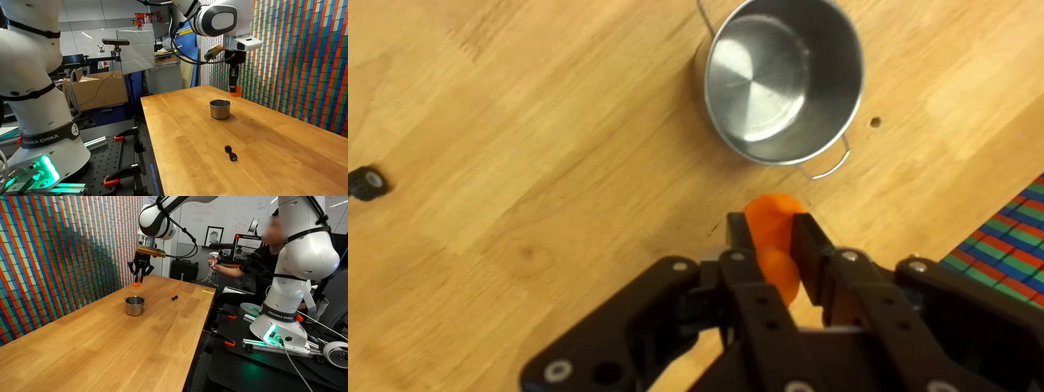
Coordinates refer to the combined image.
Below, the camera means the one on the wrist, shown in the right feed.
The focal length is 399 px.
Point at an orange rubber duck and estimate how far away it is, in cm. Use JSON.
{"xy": [777, 273], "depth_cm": 15.4}
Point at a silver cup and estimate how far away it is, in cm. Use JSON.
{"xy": [761, 80], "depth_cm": 28.6}
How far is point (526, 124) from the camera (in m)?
0.268
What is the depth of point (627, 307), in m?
0.101
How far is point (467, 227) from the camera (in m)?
0.281
